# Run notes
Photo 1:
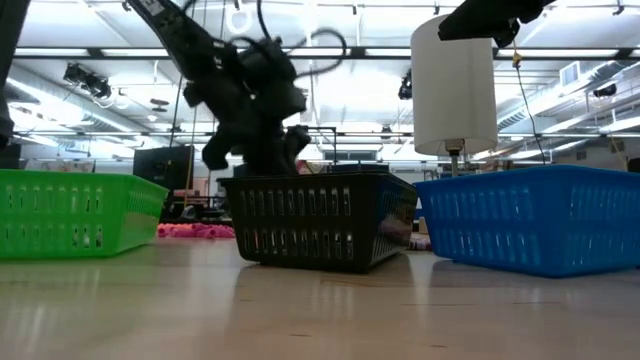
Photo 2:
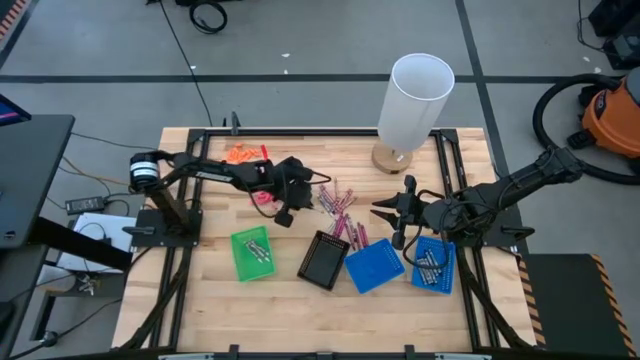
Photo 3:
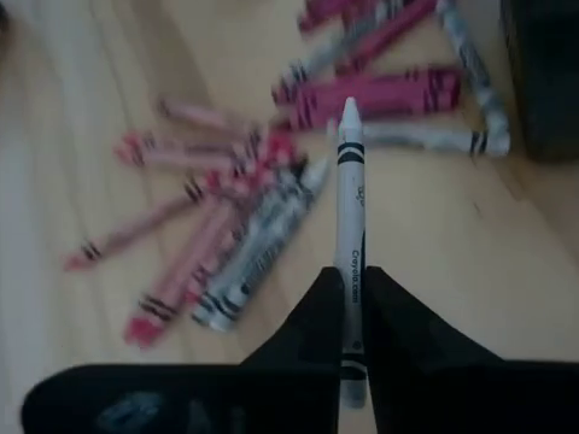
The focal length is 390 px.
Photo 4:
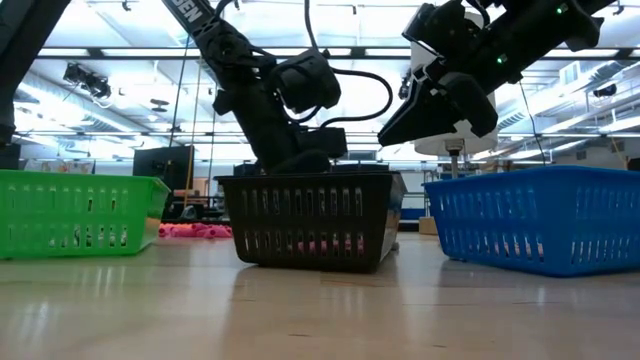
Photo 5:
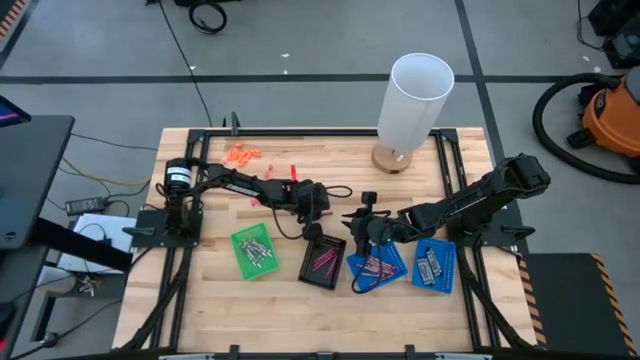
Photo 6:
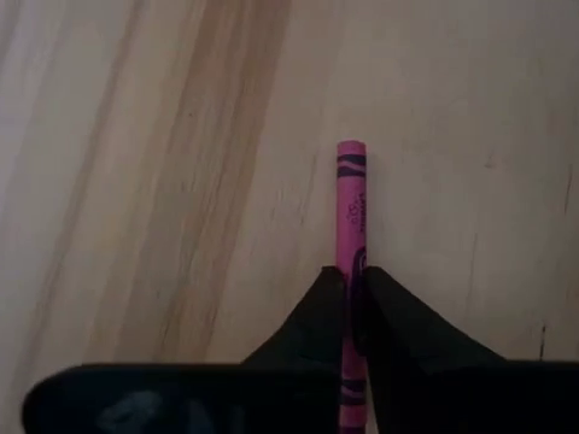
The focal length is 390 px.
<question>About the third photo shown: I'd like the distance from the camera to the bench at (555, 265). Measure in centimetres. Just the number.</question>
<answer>14.9</answer>
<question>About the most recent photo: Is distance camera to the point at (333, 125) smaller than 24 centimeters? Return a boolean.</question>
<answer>True</answer>
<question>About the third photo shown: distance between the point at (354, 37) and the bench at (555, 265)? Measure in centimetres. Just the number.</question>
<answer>14.9</answer>
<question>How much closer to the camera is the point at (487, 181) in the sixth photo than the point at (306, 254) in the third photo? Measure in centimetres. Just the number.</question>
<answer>6.9</answer>
